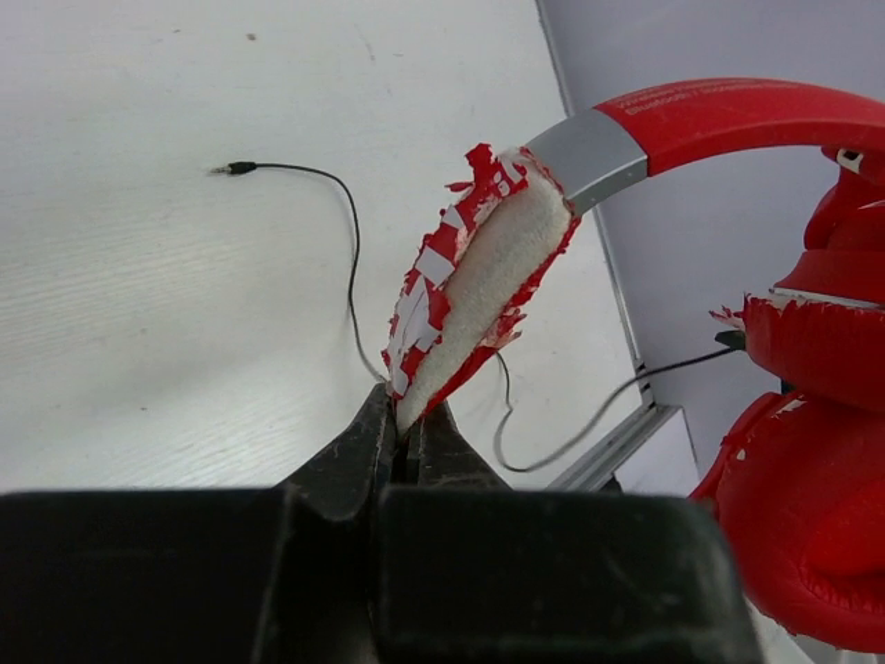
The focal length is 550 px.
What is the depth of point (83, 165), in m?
0.337
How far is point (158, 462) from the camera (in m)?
0.353
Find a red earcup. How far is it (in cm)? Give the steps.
Location: (794, 484)
Opposite edges: (788, 396), (788, 630)
Size in pixels = 630 - 396 = 234 px
Actual size: about 7.0 cm
Depth = focal length * actual size / size in pixels = 550 * 7.0 / 234 = 16.5 cm
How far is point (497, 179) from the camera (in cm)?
9.7
